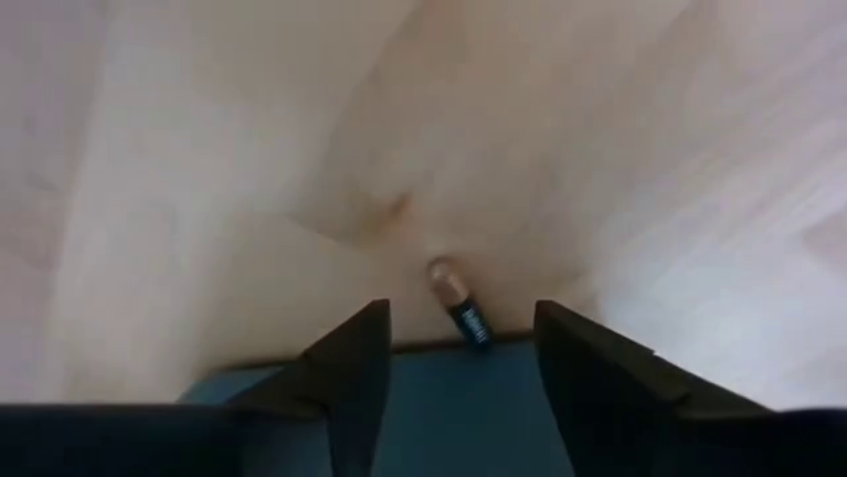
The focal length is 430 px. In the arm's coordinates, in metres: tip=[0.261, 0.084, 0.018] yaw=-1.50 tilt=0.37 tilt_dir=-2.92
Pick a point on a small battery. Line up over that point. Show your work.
Small battery: at (451, 290)
Going straight down, the gripper lands at: (457, 243)
Gap right in the image ≈ 0.000 m
Gap up in the image ≈ -0.021 m
Image right, in the arm's axes = (cos(yaw), sin(yaw)) = (cos(-1.50), sin(-1.50)) = (0.071, -0.997)
Image up, in the arm's axes = (-sin(yaw), cos(yaw)) = (0.997, 0.071)
Move = gap right · image right + gap up · image up = 0.000 · (0.071, -0.997) + (-0.021) · (0.997, 0.071) = (-0.021, -0.001) m
Target = tip + move = (0.261, 0.084) + (-0.021, -0.001) = (0.240, 0.083) m
Distance to move = √((-0.021)² + (-0.001)²) = 0.021 m
Already lined up (within 0.02 m)? 0.021 ≥ 0.02, so no
